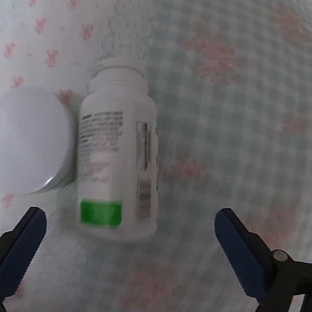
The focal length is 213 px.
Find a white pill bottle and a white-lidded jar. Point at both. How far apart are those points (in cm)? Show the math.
White pill bottle: at (120, 157), depth ~ 11.6 cm
White-lidded jar: at (29, 139), depth ~ 11.9 cm
Offset in the image plane ~ 5.6 cm
Depth offset = 11.9 - 11.6 = 0.3 cm
Straight-line distance = sqrt(offset in the image plane**2 + depth offset**2) = sqrt(5.6**2 + 0.3**2) = 5.6 cm
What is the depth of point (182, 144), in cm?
14.5
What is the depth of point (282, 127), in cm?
14.1
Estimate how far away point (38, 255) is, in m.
0.14
